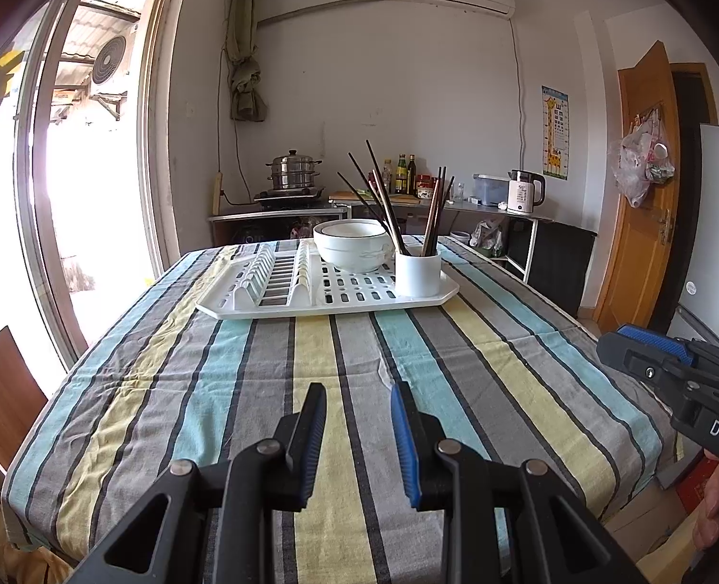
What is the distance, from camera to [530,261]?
55.80 inches

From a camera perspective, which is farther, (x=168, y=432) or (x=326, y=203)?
(x=326, y=203)

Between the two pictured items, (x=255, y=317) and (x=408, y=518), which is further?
(x=255, y=317)

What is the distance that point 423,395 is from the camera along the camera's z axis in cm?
24.8

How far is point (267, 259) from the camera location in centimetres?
54.8

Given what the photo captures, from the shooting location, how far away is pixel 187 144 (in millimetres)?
1078

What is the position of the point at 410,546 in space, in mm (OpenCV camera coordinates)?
(31, 147, 121)

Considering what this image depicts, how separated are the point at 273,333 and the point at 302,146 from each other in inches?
65.12

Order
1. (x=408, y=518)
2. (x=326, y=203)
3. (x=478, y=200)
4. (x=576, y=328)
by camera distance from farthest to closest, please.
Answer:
(x=478, y=200) → (x=326, y=203) → (x=576, y=328) → (x=408, y=518)

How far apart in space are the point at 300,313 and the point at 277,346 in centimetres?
6.2

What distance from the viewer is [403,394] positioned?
0.347ft

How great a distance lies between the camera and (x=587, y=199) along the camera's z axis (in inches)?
63.17

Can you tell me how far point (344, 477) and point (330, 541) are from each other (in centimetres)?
5.0

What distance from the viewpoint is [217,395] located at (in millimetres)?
239

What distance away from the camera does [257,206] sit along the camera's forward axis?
151.1 cm

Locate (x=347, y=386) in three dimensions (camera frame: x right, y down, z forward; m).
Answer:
(-0.011, 0.087, 0.260)

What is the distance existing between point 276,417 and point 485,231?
5.671 feet

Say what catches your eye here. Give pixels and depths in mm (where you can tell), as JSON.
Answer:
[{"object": "striped counter", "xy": [313, 363], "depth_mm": 291}, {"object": "white plastic drying rack", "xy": [361, 299]}, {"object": "white round cup", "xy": [417, 273], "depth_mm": 399}]
